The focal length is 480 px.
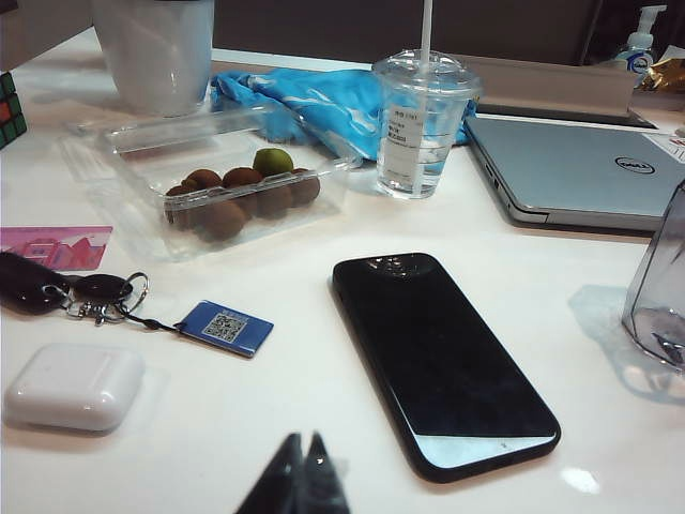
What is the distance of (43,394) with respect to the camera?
223 mm

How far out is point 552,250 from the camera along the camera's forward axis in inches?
15.97

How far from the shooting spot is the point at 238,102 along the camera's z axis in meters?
0.54

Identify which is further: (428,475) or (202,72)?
(202,72)

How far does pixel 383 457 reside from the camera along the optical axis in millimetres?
235

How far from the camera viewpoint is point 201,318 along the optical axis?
29.3 centimetres

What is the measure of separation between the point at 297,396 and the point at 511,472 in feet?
0.37

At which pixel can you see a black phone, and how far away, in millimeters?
[441,359], 278 millimeters

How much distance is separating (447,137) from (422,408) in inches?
9.98

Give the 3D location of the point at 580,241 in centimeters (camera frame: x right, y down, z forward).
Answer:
(19.8, -1.5, 42.1)

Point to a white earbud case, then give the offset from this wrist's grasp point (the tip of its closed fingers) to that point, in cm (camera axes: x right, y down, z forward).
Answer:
(74,387), offset (-12.0, 2.2, 13.3)

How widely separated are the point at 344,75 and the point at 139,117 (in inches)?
10.15

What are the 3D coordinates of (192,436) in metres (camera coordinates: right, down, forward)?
(-0.077, 0.086, 0.235)

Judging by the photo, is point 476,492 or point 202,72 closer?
point 476,492

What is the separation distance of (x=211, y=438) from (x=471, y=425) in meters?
0.13

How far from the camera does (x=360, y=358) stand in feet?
0.94

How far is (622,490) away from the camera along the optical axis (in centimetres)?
23.5

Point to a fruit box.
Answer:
[230, 182]

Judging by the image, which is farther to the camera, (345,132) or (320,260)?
(345,132)

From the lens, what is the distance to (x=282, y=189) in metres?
0.35
